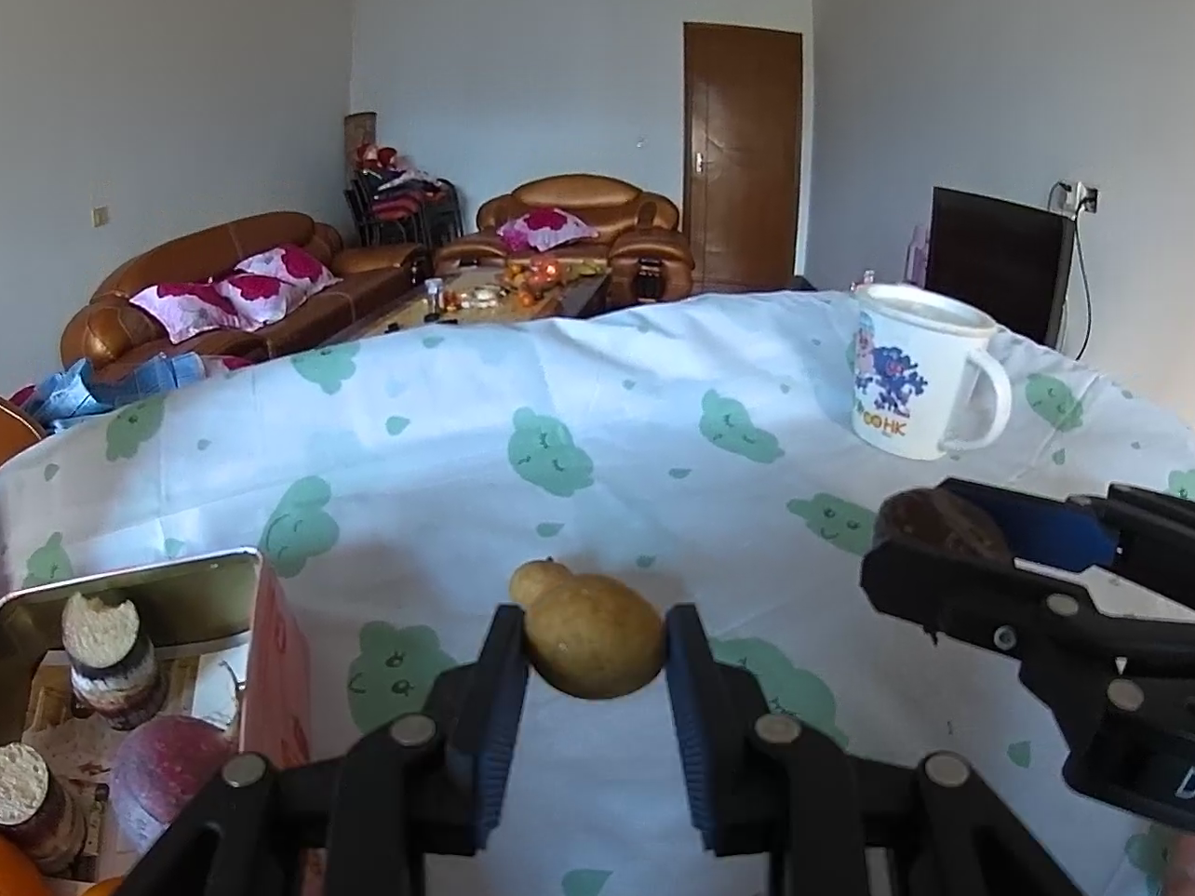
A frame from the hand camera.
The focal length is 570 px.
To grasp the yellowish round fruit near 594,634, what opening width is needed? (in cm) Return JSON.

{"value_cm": 2.6}

